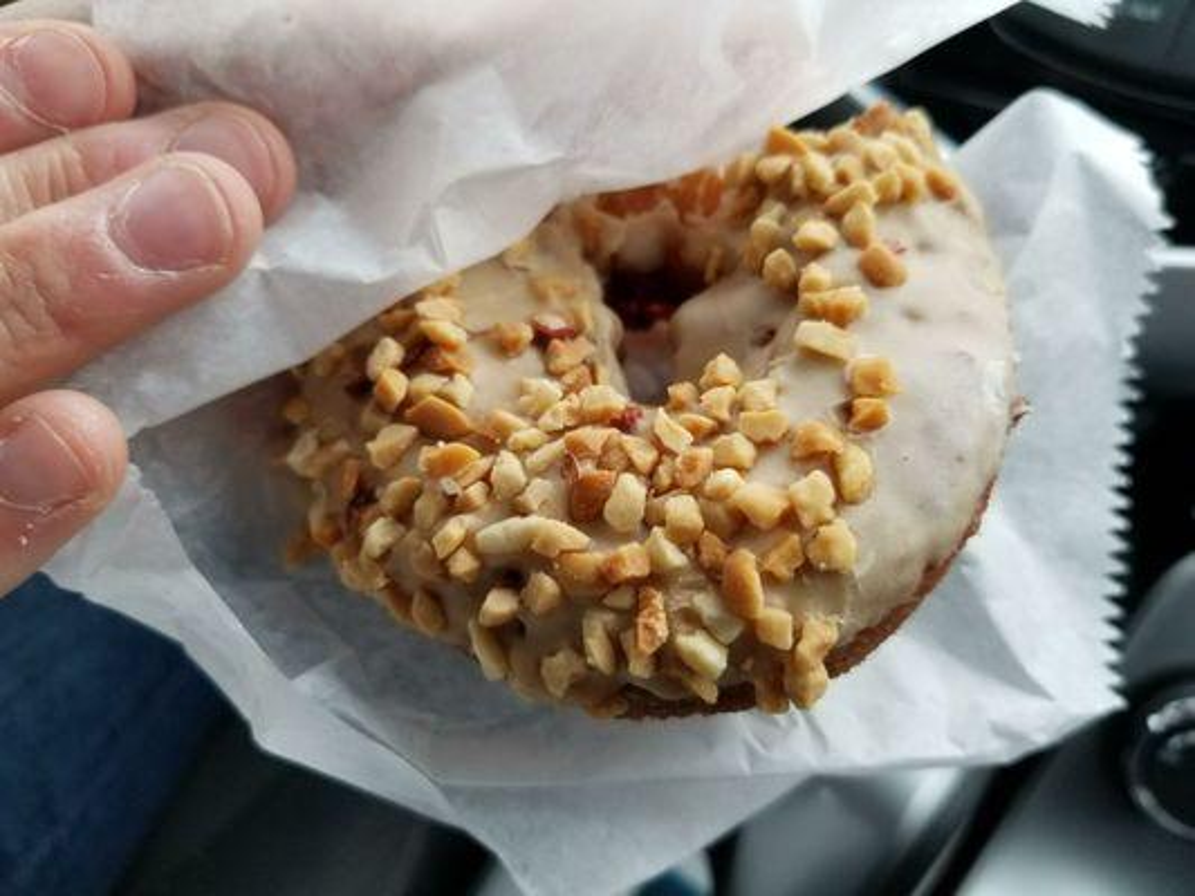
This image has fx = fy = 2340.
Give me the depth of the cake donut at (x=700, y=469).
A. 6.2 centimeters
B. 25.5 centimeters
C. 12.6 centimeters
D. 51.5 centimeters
B
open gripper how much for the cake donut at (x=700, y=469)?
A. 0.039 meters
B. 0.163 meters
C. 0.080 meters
C
